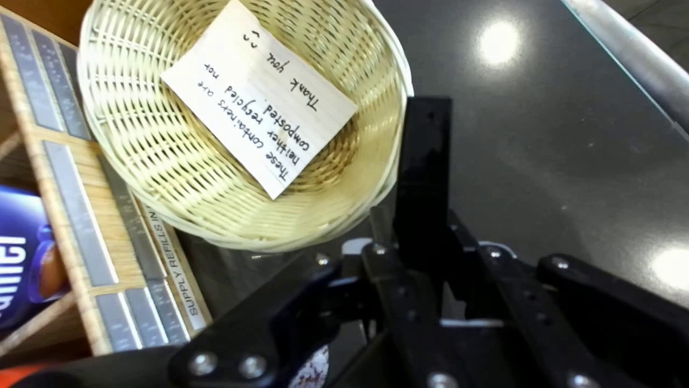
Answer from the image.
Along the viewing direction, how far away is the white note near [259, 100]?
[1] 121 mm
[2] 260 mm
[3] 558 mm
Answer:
[2] 260 mm
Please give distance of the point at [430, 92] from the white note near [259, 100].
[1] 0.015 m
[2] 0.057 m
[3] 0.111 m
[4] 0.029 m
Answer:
[3] 0.111 m
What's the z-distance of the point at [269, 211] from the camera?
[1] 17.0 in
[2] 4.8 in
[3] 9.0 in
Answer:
[3] 9.0 in
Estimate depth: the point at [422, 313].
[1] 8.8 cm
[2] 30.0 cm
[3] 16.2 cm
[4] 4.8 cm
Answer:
[1] 8.8 cm
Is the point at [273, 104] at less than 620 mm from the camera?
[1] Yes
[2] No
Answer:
[1] Yes
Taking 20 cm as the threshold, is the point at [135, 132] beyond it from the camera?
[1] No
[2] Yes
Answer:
[2] Yes
